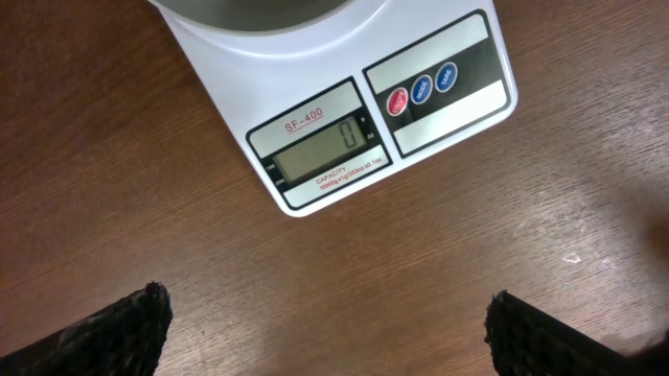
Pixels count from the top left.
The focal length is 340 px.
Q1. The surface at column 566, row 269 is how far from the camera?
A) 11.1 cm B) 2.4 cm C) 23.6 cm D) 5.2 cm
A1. C

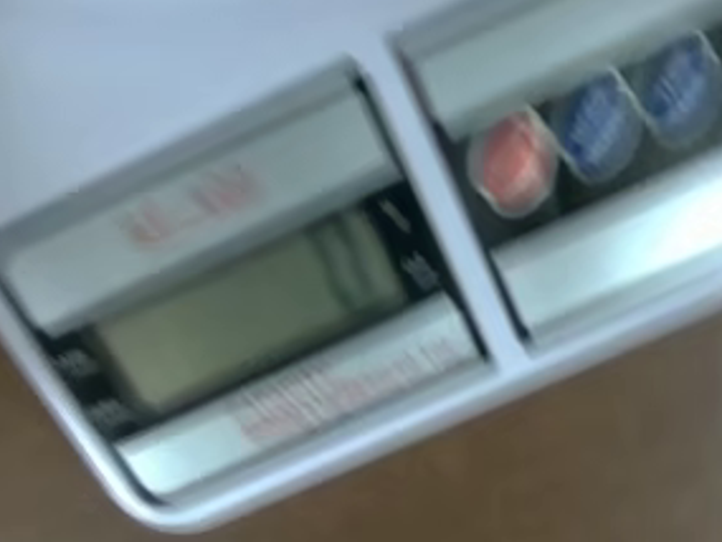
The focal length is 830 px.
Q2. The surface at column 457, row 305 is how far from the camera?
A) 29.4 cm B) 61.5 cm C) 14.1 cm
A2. C

